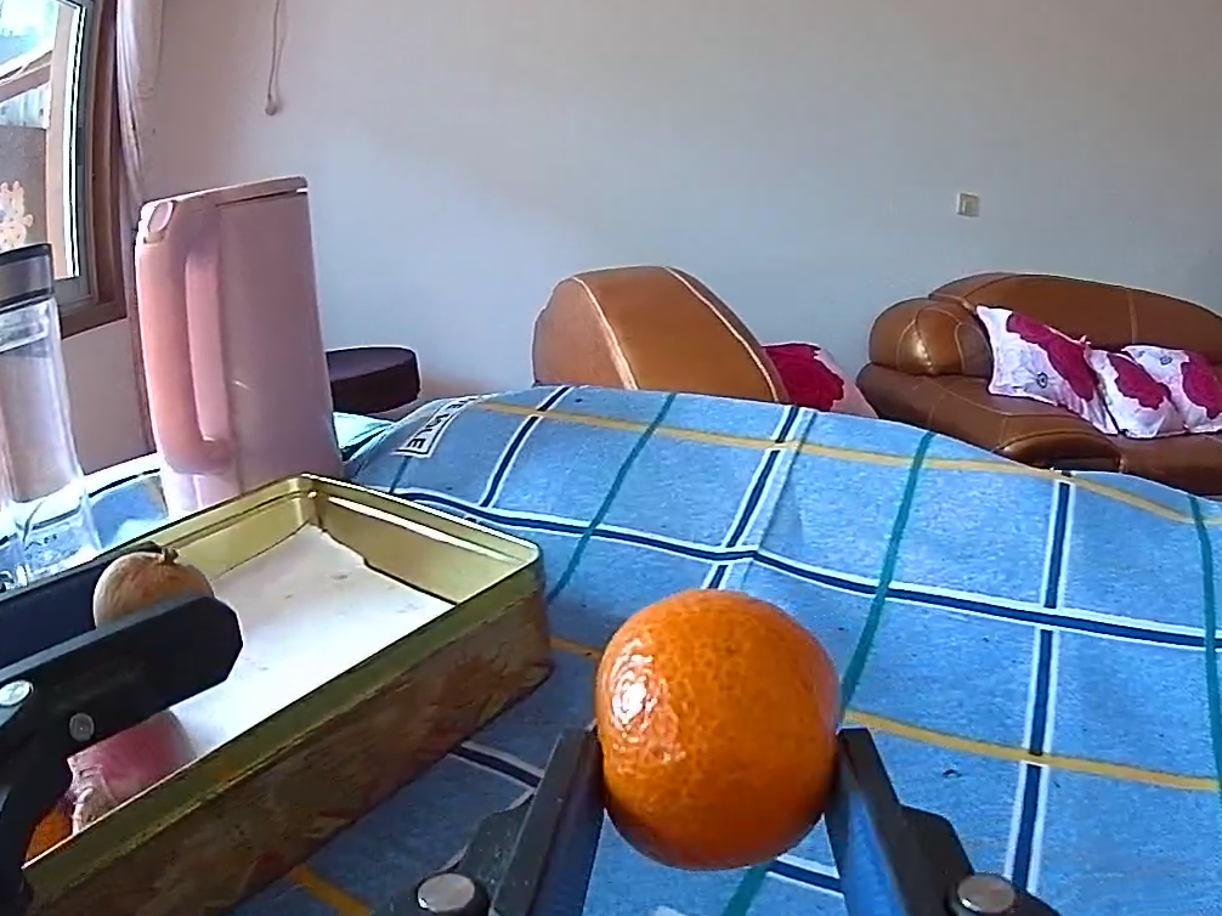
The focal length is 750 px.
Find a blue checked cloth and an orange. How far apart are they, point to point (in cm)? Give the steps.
Blue checked cloth: pixel (1161, 706), depth ≈ 26.3 cm
Orange: pixel (716, 689), depth ≈ 10.5 cm
Gap across the image ≈ 19.1 cm
Depth gap = 26.3 - 10.5 = 15.8 cm
Total distance = √(gap across the image² + depth gap²) = √(19.1² + 15.8²) = 24.8 cm
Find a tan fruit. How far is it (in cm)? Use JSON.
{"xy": [142, 580], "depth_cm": 11.3}
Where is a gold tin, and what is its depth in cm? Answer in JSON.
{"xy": [116, 898], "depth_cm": 13.7}
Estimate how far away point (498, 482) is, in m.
0.430
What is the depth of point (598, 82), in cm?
209.0
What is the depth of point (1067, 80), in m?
2.397
